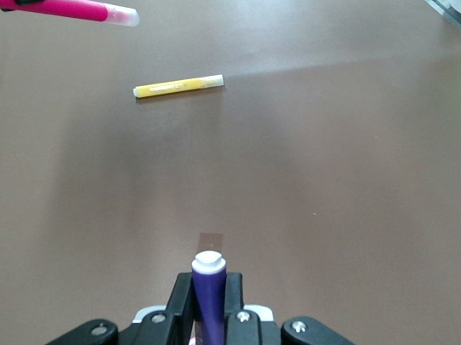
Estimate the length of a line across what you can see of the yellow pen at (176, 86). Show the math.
True size ≈ 13.4 cm
Opposite edges: (133, 93), (222, 80)
Size in pixels = √((222 - 133)² + (93 - 80)²) = 90 px
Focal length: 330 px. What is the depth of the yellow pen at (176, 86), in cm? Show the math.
Depth = focal length × true size / size in pixels = 330 × 13.4 / 90 = 49.1 cm
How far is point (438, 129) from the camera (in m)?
0.417
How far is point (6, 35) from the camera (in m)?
0.641
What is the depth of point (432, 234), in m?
0.329
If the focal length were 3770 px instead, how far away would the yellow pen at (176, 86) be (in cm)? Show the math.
Depth = focal length × true size / size in pixels = 3770 × 13.4 / 90 = 561.3 cm
